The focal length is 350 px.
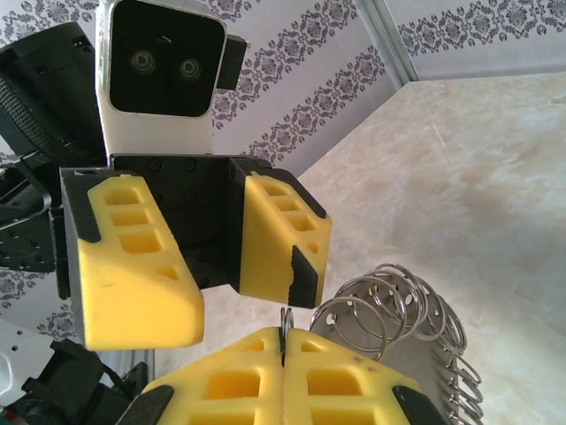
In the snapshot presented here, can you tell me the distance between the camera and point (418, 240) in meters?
0.397

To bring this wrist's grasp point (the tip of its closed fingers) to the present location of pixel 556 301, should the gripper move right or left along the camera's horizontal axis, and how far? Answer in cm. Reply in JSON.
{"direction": "right", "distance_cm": 21.0}

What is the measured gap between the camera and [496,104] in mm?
495

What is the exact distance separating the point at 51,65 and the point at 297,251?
0.166 m

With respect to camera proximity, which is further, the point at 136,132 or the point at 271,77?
the point at 271,77

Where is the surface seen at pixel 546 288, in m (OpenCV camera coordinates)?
(0.211, 0.058, 0.277)

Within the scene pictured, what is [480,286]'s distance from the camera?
1.021 feet

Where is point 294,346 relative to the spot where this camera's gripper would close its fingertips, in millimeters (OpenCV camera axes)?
(2, -5, -14)

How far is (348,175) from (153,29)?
501 mm

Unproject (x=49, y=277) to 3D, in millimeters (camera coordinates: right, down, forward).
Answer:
(-451, 119, 667)

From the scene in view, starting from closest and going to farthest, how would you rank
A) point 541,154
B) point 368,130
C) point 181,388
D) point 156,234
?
point 181,388 < point 156,234 < point 541,154 < point 368,130

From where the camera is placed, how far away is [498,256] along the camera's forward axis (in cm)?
32.2

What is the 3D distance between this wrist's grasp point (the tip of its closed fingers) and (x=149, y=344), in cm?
3.7

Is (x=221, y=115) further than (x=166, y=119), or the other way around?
(x=221, y=115)

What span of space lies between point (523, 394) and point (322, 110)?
629 mm

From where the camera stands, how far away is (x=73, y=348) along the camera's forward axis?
0.421m

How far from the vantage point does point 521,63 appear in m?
0.539

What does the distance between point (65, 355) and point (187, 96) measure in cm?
40.3

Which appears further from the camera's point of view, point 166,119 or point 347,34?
point 347,34

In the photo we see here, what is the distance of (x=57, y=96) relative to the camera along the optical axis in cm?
18.3

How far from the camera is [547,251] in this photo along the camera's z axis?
297 mm

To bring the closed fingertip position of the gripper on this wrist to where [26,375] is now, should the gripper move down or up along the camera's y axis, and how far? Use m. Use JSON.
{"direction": "down", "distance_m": 0.137}

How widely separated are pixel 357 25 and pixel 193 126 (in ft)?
2.279

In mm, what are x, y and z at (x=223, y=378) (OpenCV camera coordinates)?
(-12, 33, 71)

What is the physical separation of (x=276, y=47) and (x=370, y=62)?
217 mm

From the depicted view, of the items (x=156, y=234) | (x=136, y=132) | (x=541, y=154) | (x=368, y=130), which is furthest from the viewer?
(x=368, y=130)

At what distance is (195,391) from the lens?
0.204 feet
